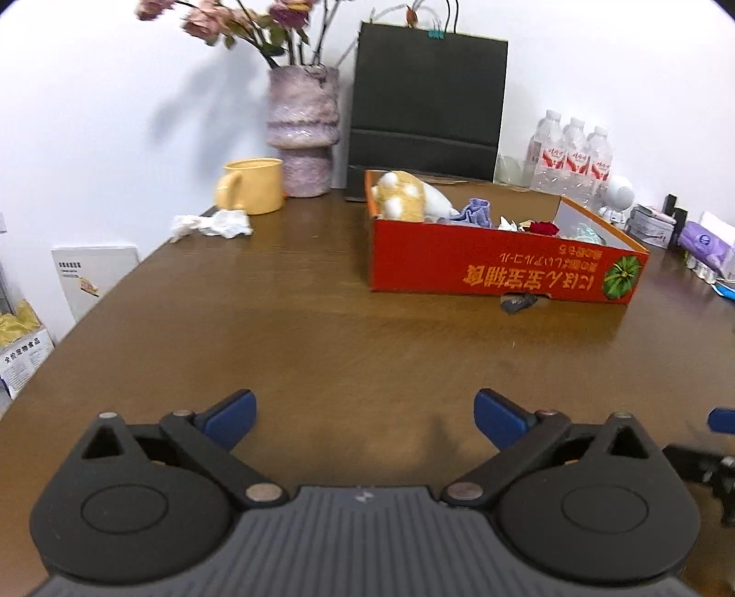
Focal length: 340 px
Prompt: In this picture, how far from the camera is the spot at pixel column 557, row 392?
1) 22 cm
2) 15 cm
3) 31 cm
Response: 1) 22 cm

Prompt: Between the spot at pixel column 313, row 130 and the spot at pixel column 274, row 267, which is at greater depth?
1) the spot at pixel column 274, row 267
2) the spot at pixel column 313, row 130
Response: 2) the spot at pixel column 313, row 130

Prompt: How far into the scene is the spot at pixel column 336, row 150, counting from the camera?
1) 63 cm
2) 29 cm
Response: 1) 63 cm

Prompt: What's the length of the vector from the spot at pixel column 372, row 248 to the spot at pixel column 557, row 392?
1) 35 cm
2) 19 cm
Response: 2) 19 cm

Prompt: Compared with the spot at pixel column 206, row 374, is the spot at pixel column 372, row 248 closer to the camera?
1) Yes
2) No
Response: 2) No

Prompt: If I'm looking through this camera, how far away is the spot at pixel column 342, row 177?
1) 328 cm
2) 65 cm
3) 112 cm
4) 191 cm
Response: 2) 65 cm

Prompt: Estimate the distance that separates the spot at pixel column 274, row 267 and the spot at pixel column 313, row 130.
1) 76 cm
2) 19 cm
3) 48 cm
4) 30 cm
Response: 4) 30 cm

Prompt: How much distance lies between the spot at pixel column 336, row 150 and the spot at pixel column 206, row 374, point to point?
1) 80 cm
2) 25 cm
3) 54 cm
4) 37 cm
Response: 3) 54 cm

